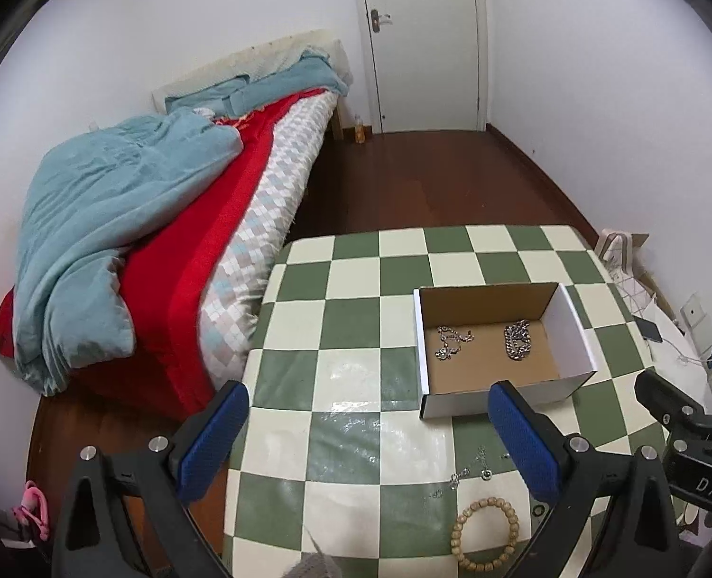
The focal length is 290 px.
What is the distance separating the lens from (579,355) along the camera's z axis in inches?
8.70

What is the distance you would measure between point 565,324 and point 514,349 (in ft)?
0.222

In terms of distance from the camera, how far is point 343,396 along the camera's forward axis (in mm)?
292

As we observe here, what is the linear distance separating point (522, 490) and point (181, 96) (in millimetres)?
2596

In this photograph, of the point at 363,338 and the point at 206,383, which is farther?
the point at 206,383

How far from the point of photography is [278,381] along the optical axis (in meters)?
0.312

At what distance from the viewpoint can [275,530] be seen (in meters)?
0.198

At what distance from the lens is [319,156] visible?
1802mm

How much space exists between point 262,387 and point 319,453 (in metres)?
0.104

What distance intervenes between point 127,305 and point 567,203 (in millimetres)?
1605

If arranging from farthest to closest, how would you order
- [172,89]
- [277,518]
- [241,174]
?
[172,89], [241,174], [277,518]

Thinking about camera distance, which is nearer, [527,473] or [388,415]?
[527,473]

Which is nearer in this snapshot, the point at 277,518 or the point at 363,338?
the point at 277,518

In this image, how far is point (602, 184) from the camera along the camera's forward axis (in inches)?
31.11

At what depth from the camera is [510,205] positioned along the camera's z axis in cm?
119.7

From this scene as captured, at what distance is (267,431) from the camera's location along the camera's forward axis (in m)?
0.273

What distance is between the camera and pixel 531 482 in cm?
6.0

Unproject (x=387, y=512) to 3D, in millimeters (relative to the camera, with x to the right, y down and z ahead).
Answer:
(26, 201, 204)

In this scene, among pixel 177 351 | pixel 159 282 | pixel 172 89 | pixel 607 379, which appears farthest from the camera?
pixel 172 89

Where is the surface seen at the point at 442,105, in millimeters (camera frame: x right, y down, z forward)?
(620, -1363, 1766)

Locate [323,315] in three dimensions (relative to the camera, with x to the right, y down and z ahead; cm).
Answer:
(-4.1, 3.3, 36.9)

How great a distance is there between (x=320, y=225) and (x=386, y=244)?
0.847m

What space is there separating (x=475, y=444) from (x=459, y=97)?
7.325 feet
